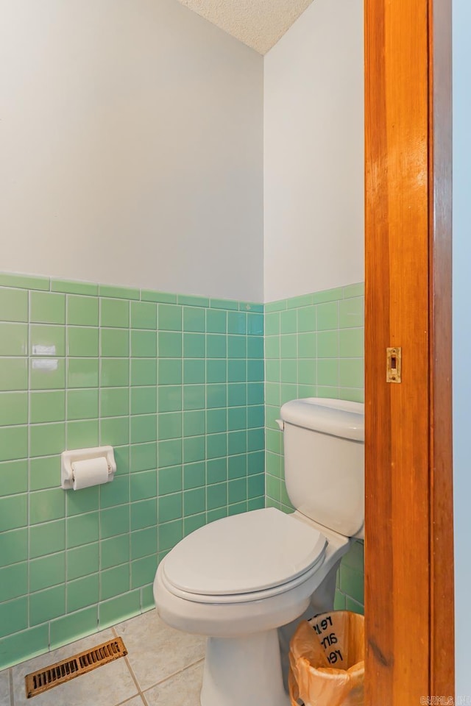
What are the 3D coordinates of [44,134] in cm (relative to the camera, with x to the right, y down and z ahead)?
(-63, -72, 117)

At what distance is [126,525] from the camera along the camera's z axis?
4.23 feet

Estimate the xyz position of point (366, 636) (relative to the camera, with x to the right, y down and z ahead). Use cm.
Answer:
(23, 49, 62)

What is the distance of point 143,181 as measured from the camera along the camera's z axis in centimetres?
136

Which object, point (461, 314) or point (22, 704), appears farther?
point (22, 704)

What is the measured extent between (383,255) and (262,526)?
2.86ft

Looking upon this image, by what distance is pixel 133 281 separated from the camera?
1.33 m

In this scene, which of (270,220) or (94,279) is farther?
(270,220)

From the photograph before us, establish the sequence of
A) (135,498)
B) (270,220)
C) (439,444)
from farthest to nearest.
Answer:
(270,220), (135,498), (439,444)

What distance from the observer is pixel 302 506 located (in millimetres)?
1192

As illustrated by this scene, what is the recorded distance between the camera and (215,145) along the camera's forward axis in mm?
1541

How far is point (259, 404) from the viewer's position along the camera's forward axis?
166 centimetres

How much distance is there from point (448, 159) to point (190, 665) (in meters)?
1.46

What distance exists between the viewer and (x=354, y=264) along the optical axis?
125 centimetres

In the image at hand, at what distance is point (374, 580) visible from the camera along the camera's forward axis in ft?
1.95

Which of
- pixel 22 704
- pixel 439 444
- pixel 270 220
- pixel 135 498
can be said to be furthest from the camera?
pixel 270 220

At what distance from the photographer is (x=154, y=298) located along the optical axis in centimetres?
137

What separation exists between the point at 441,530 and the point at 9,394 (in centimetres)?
116

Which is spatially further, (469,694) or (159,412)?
(159,412)

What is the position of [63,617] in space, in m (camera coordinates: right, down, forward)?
(-0.56, 0.87, 1.16)

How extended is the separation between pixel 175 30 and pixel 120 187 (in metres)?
0.72

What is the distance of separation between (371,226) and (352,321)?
0.68 metres

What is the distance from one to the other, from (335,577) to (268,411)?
2.32ft
